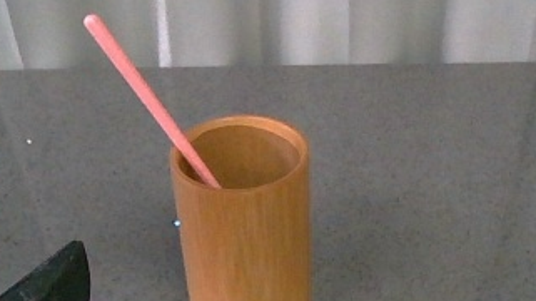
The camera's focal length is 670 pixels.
Q: If you want to line up with the thin pink-red stick near (x=197, y=161), is it a left or a right move?
A: left
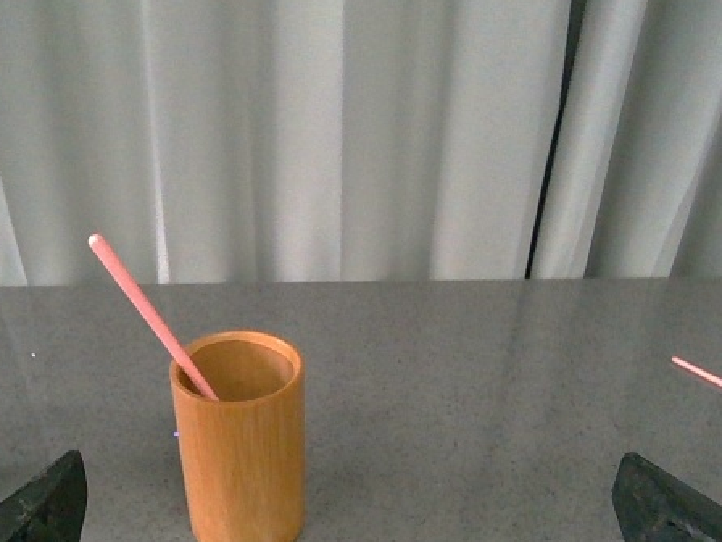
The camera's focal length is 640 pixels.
Q: If you want to line up with the thin pink-red stick near (x=97, y=244), is it a left or a right move?
A: left
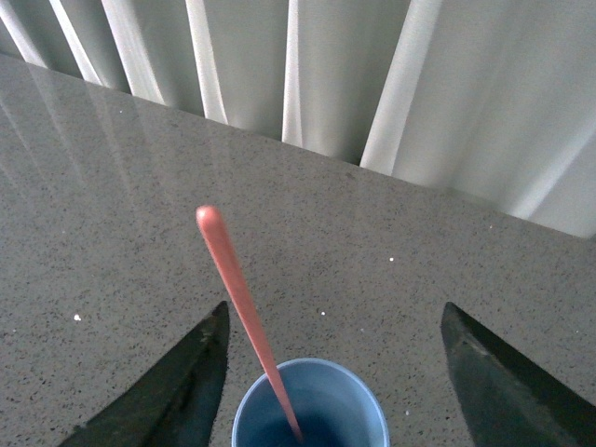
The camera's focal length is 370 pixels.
Q: If you want to line up with the blue cup, is it a left or a right move?
A: right
